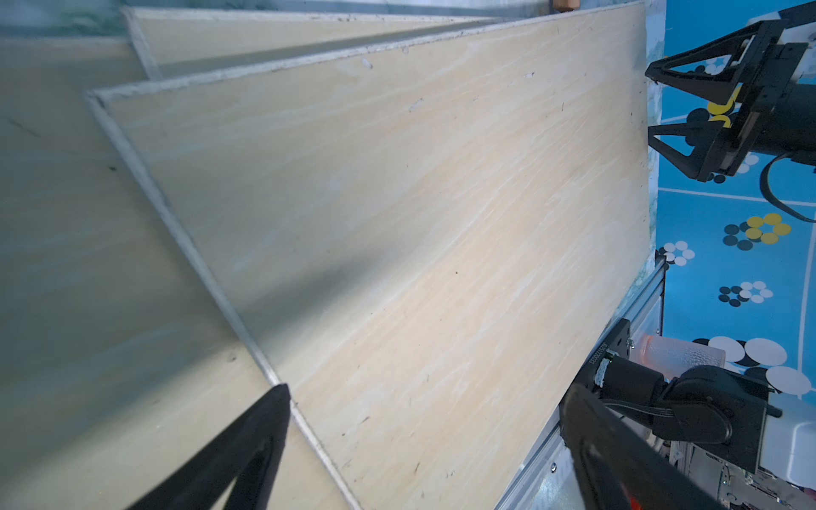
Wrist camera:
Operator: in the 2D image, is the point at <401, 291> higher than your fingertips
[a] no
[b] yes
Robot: [b]
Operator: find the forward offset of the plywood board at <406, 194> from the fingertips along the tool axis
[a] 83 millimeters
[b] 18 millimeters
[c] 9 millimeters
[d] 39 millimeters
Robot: [a]
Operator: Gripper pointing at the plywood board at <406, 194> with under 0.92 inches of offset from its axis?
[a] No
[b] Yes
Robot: [a]
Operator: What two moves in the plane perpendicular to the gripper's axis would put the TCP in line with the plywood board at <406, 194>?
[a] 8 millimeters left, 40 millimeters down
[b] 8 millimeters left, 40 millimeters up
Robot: [b]
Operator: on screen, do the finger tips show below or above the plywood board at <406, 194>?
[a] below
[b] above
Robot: [a]
